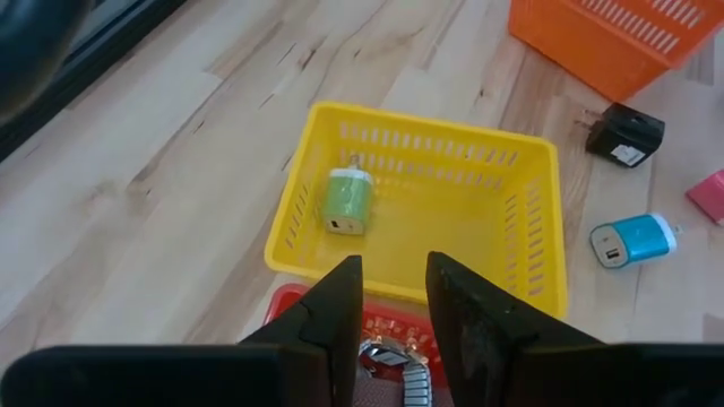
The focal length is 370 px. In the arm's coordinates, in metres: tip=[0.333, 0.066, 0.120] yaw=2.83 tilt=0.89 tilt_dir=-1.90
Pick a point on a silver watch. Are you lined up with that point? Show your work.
Silver watch: at (387, 361)
Going straight down, the gripper lands at: (381, 329)
Error right in the picture ≈ 0.004 m
Error up in the picture ≈ -0.011 m
Picture right, in the arm's axes = (cos(yaw), sin(yaw)) = (cos(2.83), sin(2.83)) = (-0.952, 0.307)
Picture up, in the arm's axes = (-sin(yaw), cos(yaw)) = (-0.307, -0.952)
Move = error right × picture right + error up × picture up = 0.004 × (-0.952, 0.307) + (-0.011) × (-0.307, -0.952) = (0.000, 0.012) m
Target = tip + move = (0.333, 0.066) + (0.000, 0.012) = (0.333, 0.078) m
Distance to move = √(0.000² + 0.012²) = 0.012 m
Lined up (within 0.02 m)? 0.012 < 0.02, so yes
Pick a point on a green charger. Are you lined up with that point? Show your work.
Green charger: at (347, 200)
Going straight down, the gripper lands at: (381, 329)
Error right in the picture ≈ -0.019 m
Error up in the picture ≈ 0.081 m
Picture right, in the arm's axes = (cos(yaw), sin(yaw)) = (cos(2.83), sin(2.83)) = (-0.952, 0.307)
Picture up, in the arm's axes = (-sin(yaw), cos(yaw)) = (-0.307, -0.952)
Move = error right × picture right + error up × picture up = -0.019 × (-0.952, 0.307) + 0.081 × (-0.307, -0.952) = (-0.007, -0.083) m
Target = tip + move = (0.333, 0.066) + (-0.007, -0.083) = (0.326, -0.017) m
Distance to move = √((-0.007)² + (-0.083)²) = 0.083 m
Lined up (within 0.02 m)? 0.083 ≥ 0.02, so no
